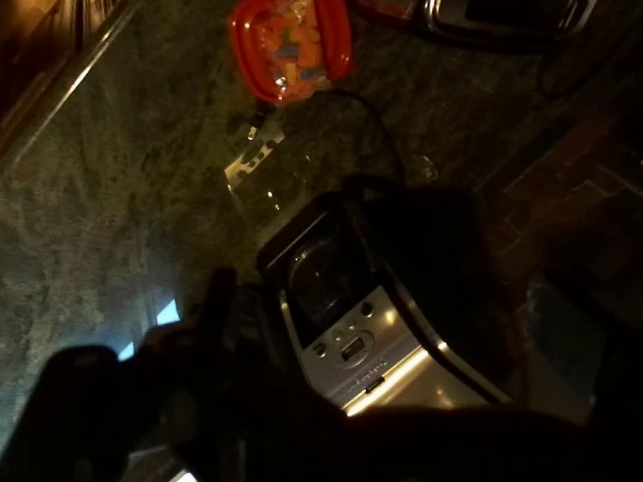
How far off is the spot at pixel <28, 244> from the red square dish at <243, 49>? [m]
0.434 m
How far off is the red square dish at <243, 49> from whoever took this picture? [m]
0.714 m
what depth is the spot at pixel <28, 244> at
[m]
0.786 m
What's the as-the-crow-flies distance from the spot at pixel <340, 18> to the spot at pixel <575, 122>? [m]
0.436 m
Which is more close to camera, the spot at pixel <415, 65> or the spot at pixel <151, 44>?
The spot at pixel <151, 44>
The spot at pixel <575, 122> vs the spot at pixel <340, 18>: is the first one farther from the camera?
Yes
